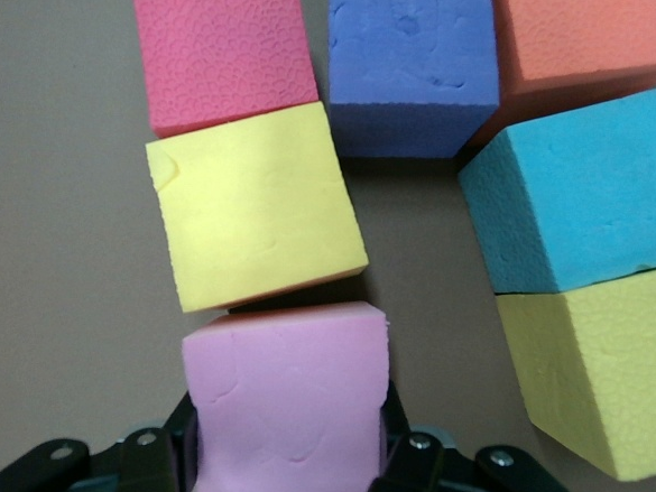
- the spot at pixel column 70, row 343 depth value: 8 inches
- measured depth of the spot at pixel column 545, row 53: 6 inches
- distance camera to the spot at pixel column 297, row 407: 5 inches
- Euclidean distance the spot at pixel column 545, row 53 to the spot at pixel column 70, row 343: 9 inches
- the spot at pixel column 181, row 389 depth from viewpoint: 8 inches
